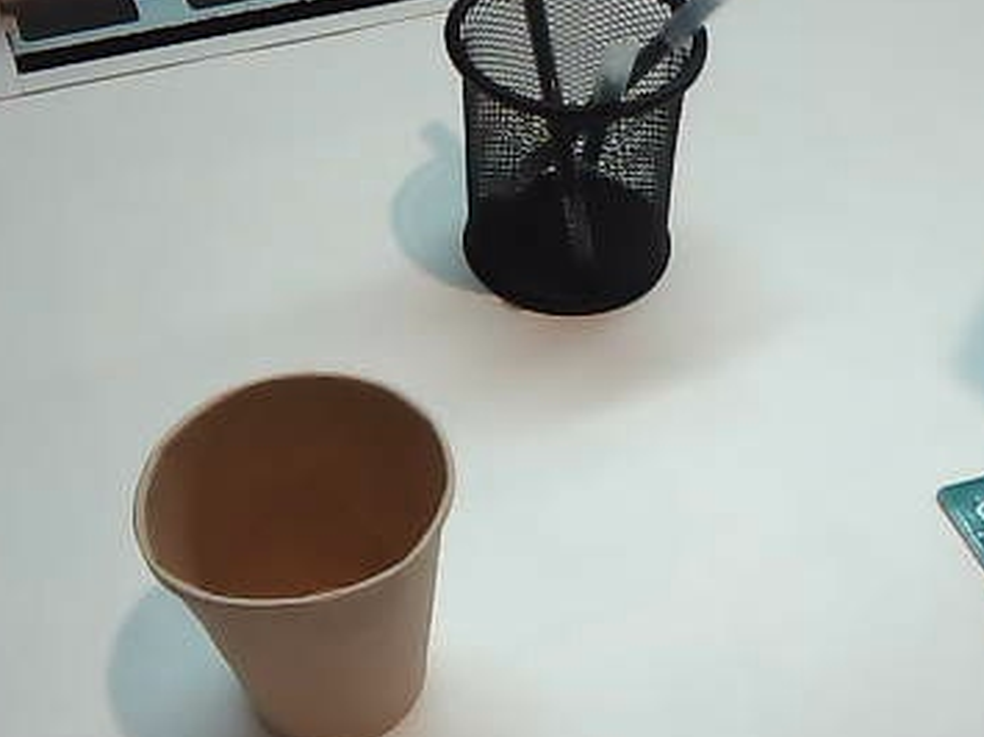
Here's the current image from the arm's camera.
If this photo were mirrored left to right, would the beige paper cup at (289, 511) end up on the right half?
Yes.
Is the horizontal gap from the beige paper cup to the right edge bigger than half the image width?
Yes.
